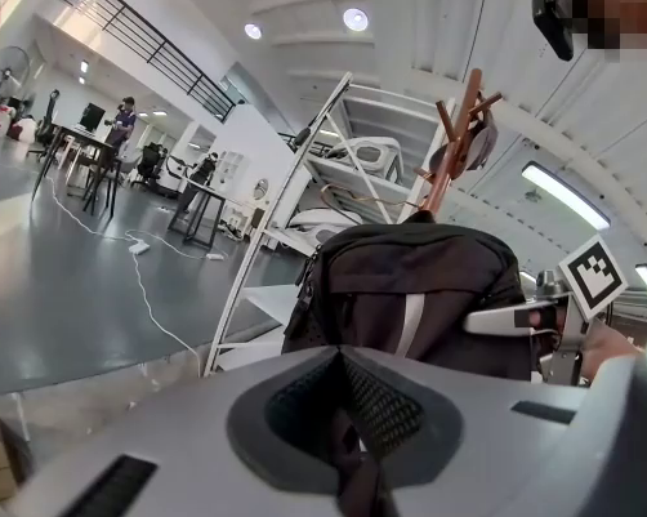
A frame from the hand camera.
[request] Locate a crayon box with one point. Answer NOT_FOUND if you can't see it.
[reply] NOT_FOUND
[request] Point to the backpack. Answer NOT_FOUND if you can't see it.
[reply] column 414, row 293
